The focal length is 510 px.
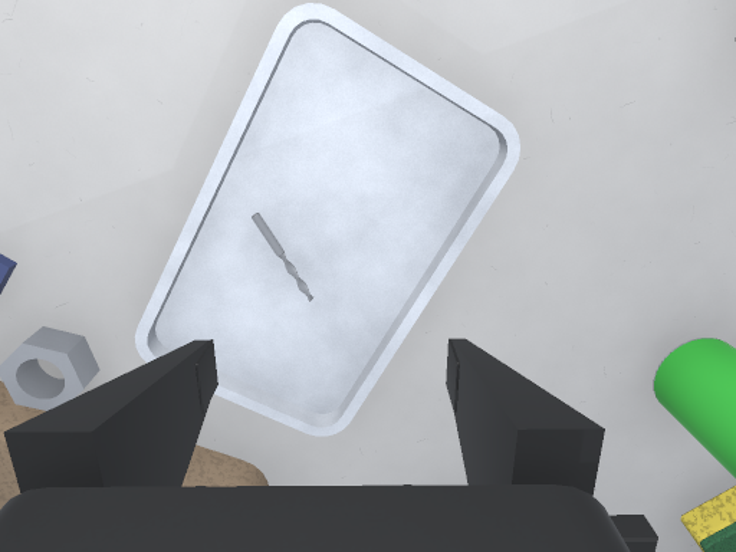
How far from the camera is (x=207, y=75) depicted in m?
0.245

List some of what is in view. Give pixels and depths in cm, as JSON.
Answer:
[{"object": "tray", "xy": [337, 213], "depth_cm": 26.8}, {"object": "nut", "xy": [39, 383], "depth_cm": 28.7}]

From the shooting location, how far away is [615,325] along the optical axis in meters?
0.303

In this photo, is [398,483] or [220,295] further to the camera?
[398,483]

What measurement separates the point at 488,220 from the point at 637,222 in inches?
3.27

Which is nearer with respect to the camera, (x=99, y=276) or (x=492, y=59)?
(x=492, y=59)

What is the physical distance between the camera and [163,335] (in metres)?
0.287

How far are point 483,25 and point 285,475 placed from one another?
282 mm

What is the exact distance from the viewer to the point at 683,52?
0.828ft

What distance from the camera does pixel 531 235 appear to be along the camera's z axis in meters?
0.281

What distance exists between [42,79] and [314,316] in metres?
0.175

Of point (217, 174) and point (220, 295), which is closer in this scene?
point (217, 174)

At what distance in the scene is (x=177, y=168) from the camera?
0.850ft

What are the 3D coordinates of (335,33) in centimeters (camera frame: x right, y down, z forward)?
(-1.5, -11.2, 23.9)

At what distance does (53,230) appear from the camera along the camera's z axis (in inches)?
10.50

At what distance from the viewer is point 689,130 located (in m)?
0.266

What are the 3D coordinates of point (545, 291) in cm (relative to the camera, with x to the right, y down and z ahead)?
(10.1, 0.9, 29.3)

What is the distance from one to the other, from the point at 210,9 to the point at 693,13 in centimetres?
22.8
